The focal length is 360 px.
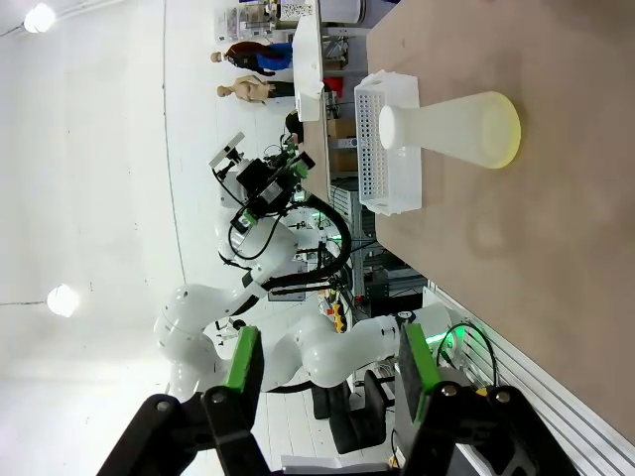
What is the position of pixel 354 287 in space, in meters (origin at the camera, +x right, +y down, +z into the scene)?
(0.195, 0.234, 1.938)

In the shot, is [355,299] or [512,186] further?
[355,299]

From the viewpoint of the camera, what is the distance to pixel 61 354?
3885 mm

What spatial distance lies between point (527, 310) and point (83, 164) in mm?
5222

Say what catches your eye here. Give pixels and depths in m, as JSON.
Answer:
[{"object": "flask", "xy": [452, 129], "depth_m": 0.365}]

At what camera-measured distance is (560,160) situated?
326mm

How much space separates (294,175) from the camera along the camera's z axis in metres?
0.520

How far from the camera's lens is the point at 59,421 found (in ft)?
9.192

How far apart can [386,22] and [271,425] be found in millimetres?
3143

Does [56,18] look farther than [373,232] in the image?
Yes

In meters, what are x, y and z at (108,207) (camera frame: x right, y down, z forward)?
(-2.900, -0.502, 4.355)

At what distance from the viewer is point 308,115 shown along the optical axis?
172.5 centimetres

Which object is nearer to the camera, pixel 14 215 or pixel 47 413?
pixel 47 413

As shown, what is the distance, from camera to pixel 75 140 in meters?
3.987

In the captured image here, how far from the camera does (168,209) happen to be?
466.6cm

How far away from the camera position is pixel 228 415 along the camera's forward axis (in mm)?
99

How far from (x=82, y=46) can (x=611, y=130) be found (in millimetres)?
5628

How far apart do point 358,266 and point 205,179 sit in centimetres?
351.9
